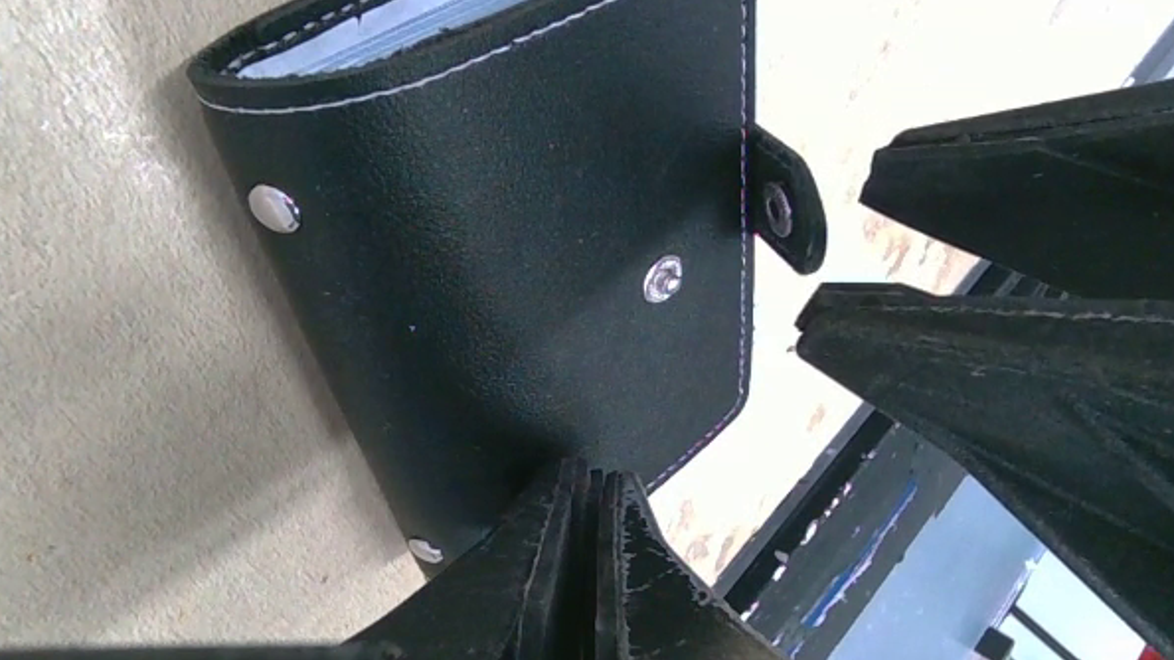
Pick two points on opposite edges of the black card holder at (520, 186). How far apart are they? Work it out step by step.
Physical size ≈ 7.8 cm
Opposite edges: (299, 317), (754, 124)
Size in pixels = √((754 - 299)² + (317 - 124)²) = 494 px
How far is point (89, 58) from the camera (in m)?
0.10
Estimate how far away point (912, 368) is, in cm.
11.2
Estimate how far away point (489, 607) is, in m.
0.08
